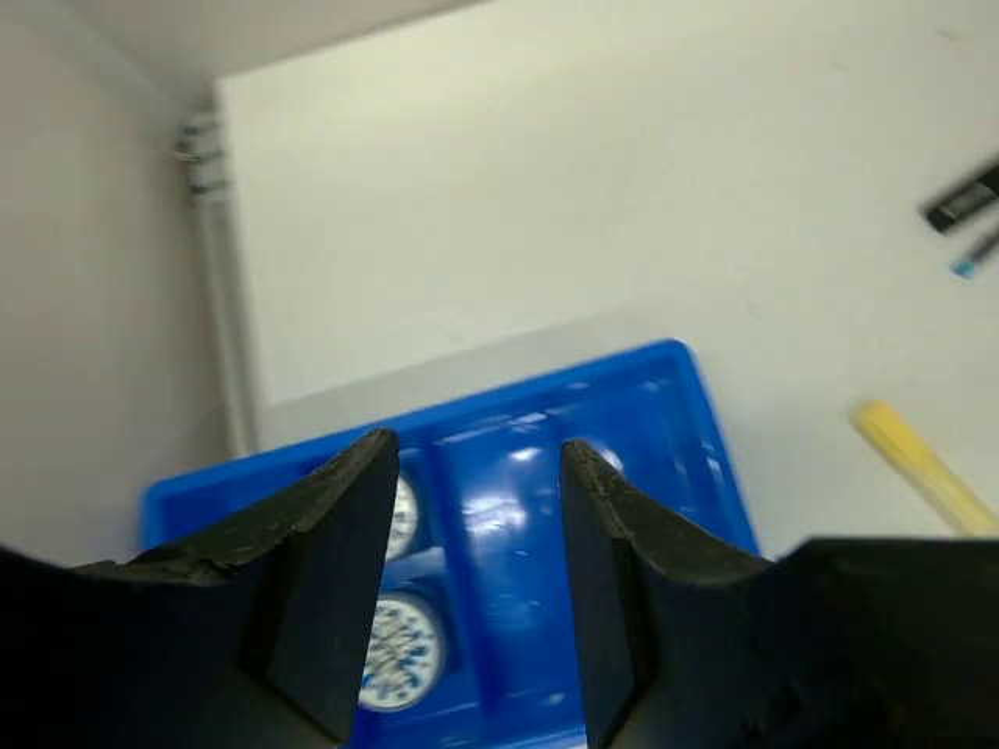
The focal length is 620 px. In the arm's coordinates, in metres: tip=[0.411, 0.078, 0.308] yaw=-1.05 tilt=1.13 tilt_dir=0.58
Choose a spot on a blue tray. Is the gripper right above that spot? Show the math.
Blue tray: pixel (484, 560)
Where the gripper would land: (545, 504)
Offset right in the picture ≈ -0.043 m
Offset up in the picture ≈ -0.039 m
Picture right, in the arm's axes = (cos(yaw), sin(yaw)) = (cos(-1.05), sin(-1.05)) = (0.498, -0.867)
Picture up, in the arm's axes = (-sin(yaw), cos(yaw)) = (0.867, 0.498)
Move = offset right × picture right + offset up × picture up = -0.043 × (0.498, -0.867) + (-0.039) × (0.867, 0.498) = (-0.055, 0.018) m
Goal = tip + move = (0.411, 0.078) + (-0.055, 0.018) = (0.356, 0.096) m
Distance to move = √((-0.055)² + 0.018²) = 0.058 m
Lined up (within 0.02 m)? 0.058 ≥ 0.02, so no
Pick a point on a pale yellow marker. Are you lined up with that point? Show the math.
Pale yellow marker: pixel (948, 495)
Where the gripper would land: (545, 504)
Offset right in the picture ≈ 0.259 m
Offset up in the picture ≈ 0.005 m
Picture right, in the arm's axes = (cos(yaw), sin(yaw)) = (cos(-1.05), sin(-1.05)) = (0.498, -0.867)
Picture up, in the arm's axes = (-sin(yaw), cos(yaw)) = (0.867, 0.498)
Move = offset right × picture right + offset up × picture up = 0.259 × (0.498, -0.867) + 0.005 × (0.867, 0.498) = (0.133, -0.222) m
Goal = tip + move = (0.411, 0.078) + (0.133, -0.222) = (0.544, -0.144) m
Distance to move = √(0.133² + (-0.222)²) = 0.259 m
Lined up (within 0.02 m)? 0.259 ≥ 0.02, so no
